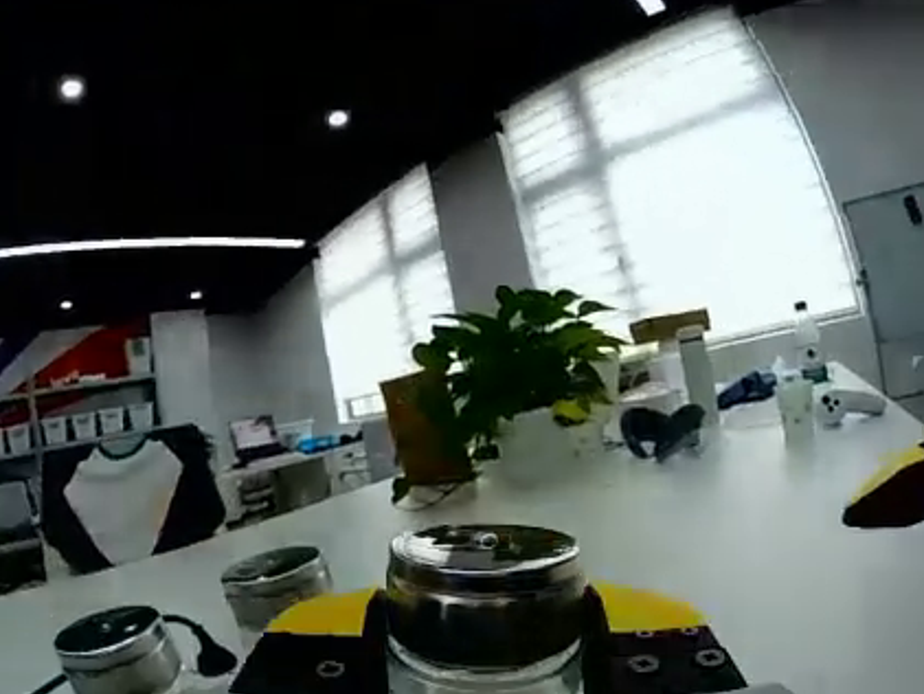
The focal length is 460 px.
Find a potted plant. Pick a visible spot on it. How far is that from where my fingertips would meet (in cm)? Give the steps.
Where the fingertips would meet: at (479, 563), depth ≈ 12.4 cm
Potted plant: at (508, 365), depth ≈ 83.2 cm
Forward = object depth - fingertip depth = 83.2 - 12.4 = 70.8 cm
Right of the fingertips ≈ 3.8 cm
Down from the fingertips ≈ -8.6 cm
Total distance = √(forward² + right² + down²) = √(70.8² + 3.8² + (-8.6)²) = 71.4 cm
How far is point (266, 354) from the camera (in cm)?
499.4
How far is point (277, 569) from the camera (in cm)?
19.0
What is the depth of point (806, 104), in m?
1.506
